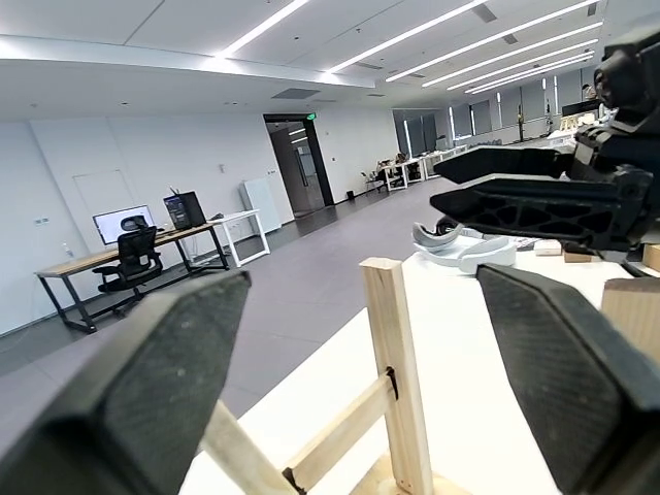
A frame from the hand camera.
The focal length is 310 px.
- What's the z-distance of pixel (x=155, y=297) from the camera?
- 6.7 centimeters
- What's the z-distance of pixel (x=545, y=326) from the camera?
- 6.7 centimeters
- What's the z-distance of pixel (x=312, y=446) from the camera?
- 18.1 centimeters
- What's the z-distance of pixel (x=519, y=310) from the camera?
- 7.5 centimeters
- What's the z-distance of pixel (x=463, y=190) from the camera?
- 15.1 centimeters
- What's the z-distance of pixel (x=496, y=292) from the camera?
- 8.6 centimeters
